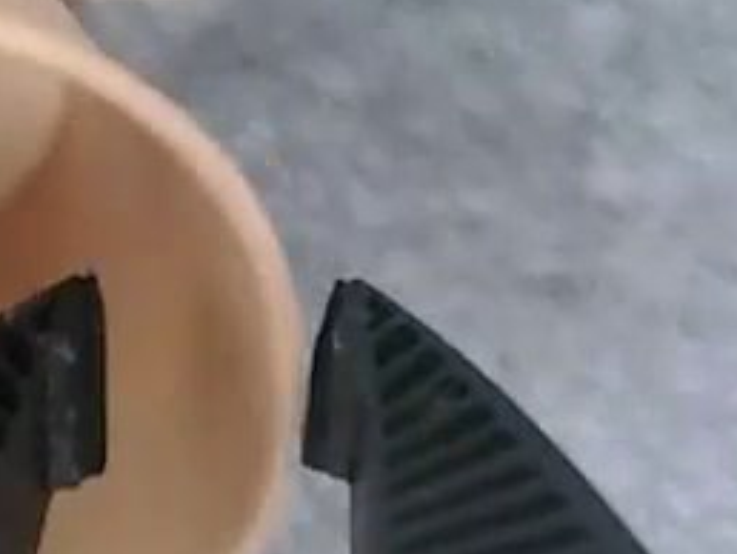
Does the camera see the surface at x=615, y=546 from a shorter distance than the surface at x=121, y=138? Answer yes or no.
Answer: yes
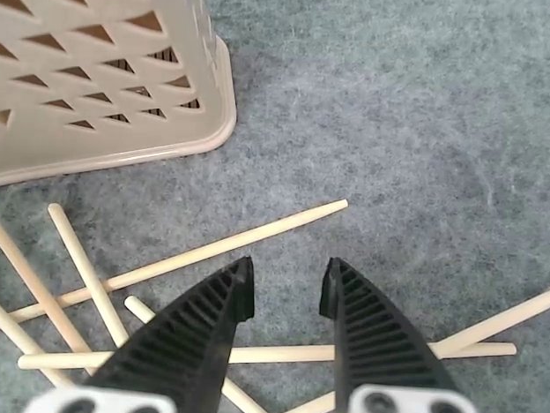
Does the camera see the grey carpet located at x=389, y=128 from a shorter distance than the surface at x=446, y=388? Answer yes or no.
Answer: no
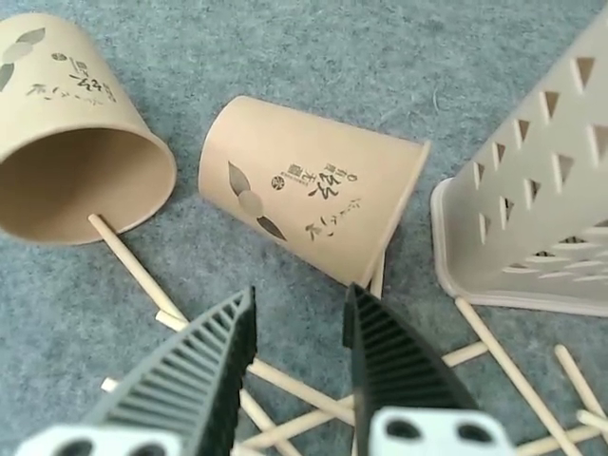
Does the camera see the basket wall located at x=532, y=238 from a shorter distance than the surface at x=437, y=327? Answer yes or no.
Answer: yes
